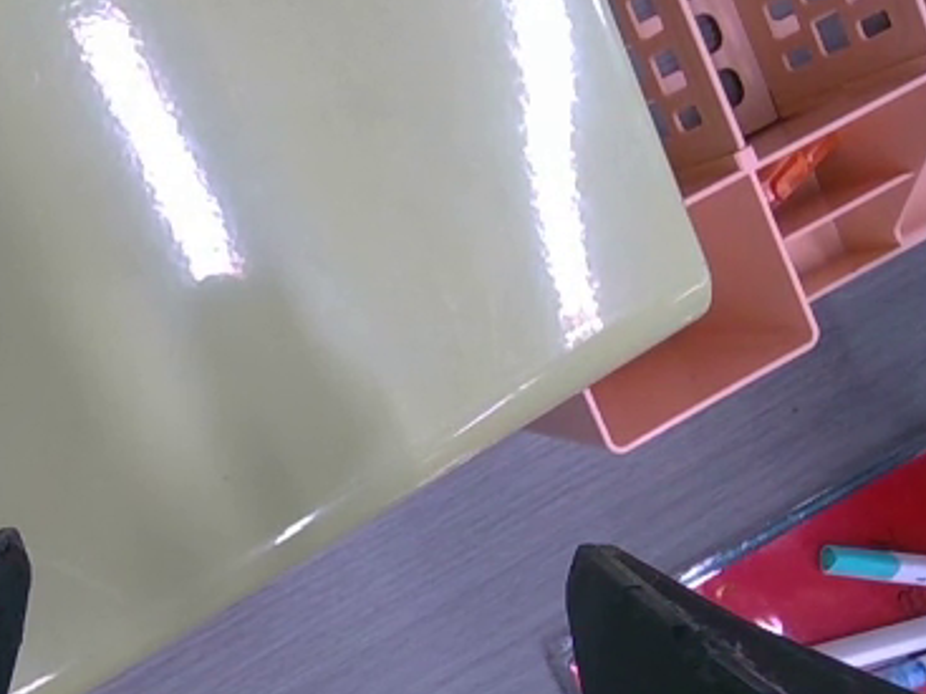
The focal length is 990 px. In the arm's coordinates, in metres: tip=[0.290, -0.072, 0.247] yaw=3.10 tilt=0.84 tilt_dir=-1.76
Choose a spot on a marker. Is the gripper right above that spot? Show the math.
Marker: at (841, 561)
Going straight down, the gripper lands at: (268, 510)
Offset right in the image ≈ 0.264 m
Offset up in the image ≈ -0.048 m
Image right, in the arm's axes = (cos(yaw), sin(yaw)) = (cos(3.10), sin(3.10)) = (-0.999, 0.042)
Image up, in the arm's axes = (-sin(yaw), cos(yaw)) = (-0.042, -0.999)
Move = offset right · image right + offset up · image up = 0.264 · (-0.999, 0.042) + (-0.048) · (-0.042, -0.999) = (-0.262, 0.059) m
Goal = tip + move = (0.290, -0.072) + (-0.262, 0.059) = (0.028, -0.013) m
Distance to move = √((-0.262)² + 0.059²) = 0.269 m
Lined up (within 0.02 m)? 0.269 ≥ 0.02, so no
